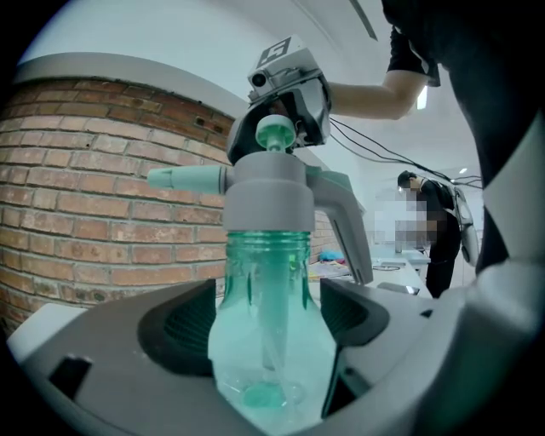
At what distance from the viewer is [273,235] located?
62 millimetres

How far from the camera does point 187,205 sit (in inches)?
13.48

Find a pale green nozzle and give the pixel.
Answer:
(183, 178)

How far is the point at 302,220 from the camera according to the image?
0.066 m

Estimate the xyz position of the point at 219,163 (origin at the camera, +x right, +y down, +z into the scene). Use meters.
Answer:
(-0.185, -0.194, 0.425)

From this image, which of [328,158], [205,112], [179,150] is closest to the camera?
[179,150]

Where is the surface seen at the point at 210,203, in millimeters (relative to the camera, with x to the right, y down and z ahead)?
(-195, -47, 394)

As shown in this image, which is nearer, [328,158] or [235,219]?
[235,219]

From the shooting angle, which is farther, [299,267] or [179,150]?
[179,150]

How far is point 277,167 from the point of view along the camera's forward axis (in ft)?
0.225

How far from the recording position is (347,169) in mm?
1222

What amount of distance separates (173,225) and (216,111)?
1.503ft

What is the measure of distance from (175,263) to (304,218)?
388 millimetres

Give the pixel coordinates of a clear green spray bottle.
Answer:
[271,341]

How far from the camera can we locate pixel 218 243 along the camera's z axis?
399 mm

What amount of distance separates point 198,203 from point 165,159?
6.74 inches

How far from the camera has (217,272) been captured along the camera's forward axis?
1.252 feet

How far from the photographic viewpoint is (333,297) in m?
0.067

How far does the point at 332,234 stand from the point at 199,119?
1.243 metres
